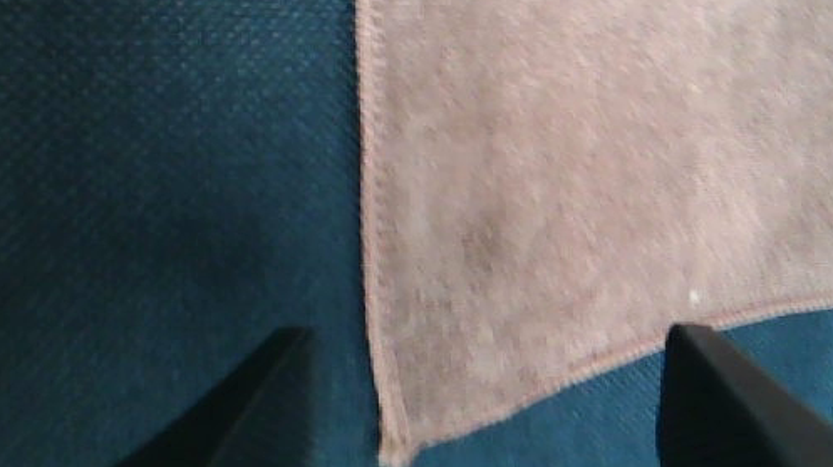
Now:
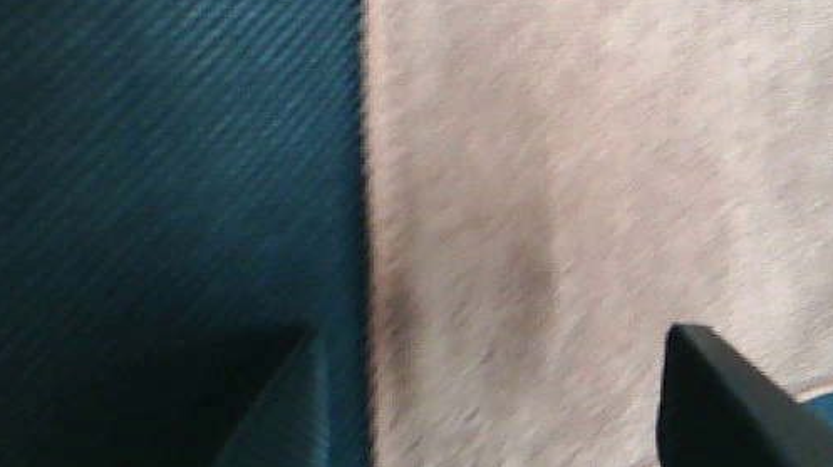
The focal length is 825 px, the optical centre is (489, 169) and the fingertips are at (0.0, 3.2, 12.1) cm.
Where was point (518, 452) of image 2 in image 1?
[492, 323]
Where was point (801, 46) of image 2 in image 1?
out of view
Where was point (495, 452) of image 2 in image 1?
[471, 319]
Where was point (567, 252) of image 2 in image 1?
[536, 156]
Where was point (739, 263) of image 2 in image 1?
[705, 186]
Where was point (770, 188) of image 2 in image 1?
[735, 121]
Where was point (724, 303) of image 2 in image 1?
[690, 220]
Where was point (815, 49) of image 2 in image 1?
out of view
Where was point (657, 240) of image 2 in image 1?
[624, 158]
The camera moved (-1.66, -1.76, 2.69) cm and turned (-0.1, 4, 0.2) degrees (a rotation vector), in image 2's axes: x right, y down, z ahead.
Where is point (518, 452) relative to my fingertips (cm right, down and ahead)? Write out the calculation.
In image 1: (492, 323)
Lens distortion: small
Without the rotation = (492, 323) rotated by (0.1, -4, -0.2) degrees = (435, 322)
Disparity in y = 322 − 452 = -130 px
Pixels from centre = 322 − 169 = 153 px
Depth = (focal length × move down − pixels from centre × move ahead) ÷ disparity = (825 × (-1.76) − 153 × 2.69) ÷ (-130) = (-1452 − 411.57) ÷ (-130) = -1863.57 ÷ (-130) = 14.3 cm
Right of the camera = (x − centre x) × depth ÷ focal length = (518 − 489) × 14.3 ÷ 825 = 0.5 cm
Down from the camera = (y − centre y) × depth ÷ focal length = (452 − 169) × 14.3 ÷ 825 = 4.9 cm
Offset = (right, down, depth) − fingertips = (0.5, 4.9, 14.3) − (0.0, 3.2, 12.1) = (0.5, 1.7, 2.2) cm
Between the fingers? no
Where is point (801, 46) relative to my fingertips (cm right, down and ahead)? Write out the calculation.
In image 1: out of view, so can't triangulate
Depth ≈ 19.7 cm
Right of the camera = (x − centre x) × depth ÷ focal length = (801 − 489) × 19.7 ÷ 825 = 7.5 cm
Down from the camera = (y − centre y) × depth ÷ focal length = (46 − 169) × 19.7 ÷ 825 = -2.9 cm
Offset = (right, down, depth) − fingertips = (7.5, -2.9, 19.7) − (0.0, 3.2, 12.1) = (7.5, -6.1, 7.6) cm
Between the fingers? no
